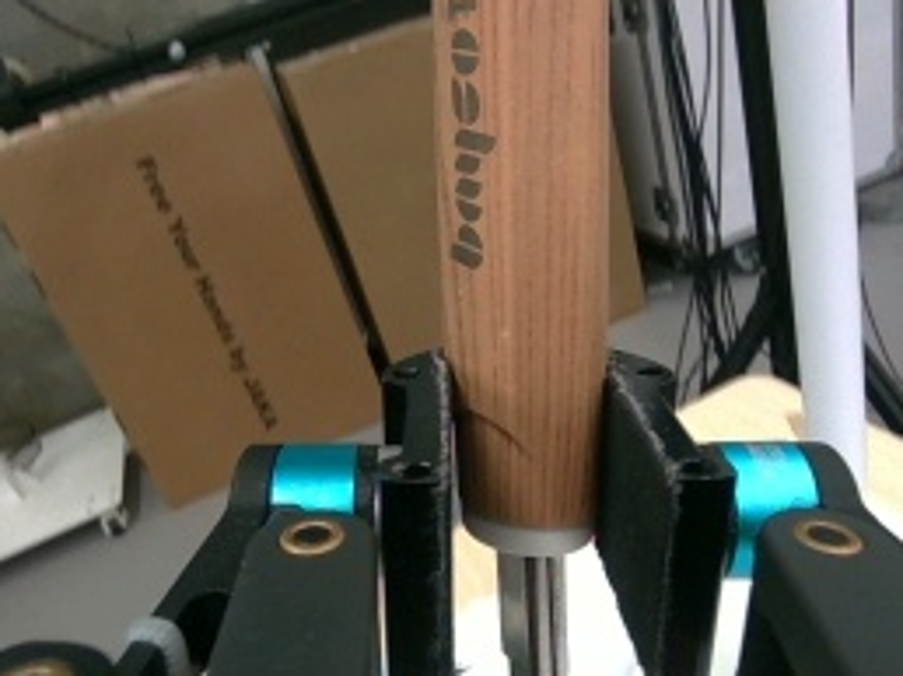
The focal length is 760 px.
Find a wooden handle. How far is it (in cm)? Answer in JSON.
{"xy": [519, 15], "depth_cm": 8.4}
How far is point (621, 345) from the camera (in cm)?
203.9
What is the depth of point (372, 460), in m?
0.09
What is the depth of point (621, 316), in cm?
215.0
